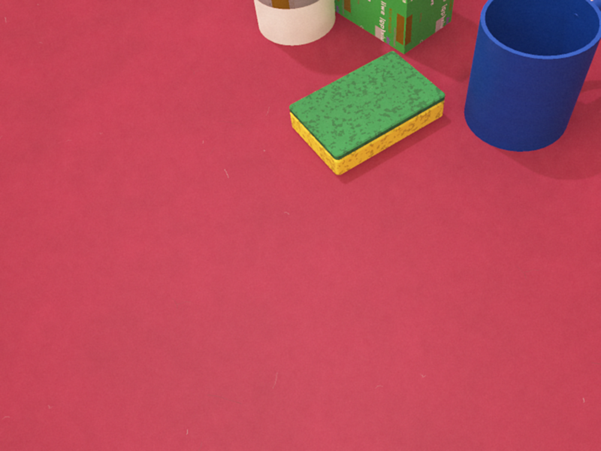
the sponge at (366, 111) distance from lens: 480 millimetres
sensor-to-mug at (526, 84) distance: 418 millimetres
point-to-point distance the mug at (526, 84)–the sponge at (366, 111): 121 millimetres
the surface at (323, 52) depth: 562 millimetres
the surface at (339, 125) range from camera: 474 millimetres
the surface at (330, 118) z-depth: 479 millimetres
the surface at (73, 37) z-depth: 612 millimetres
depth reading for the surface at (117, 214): 478 millimetres
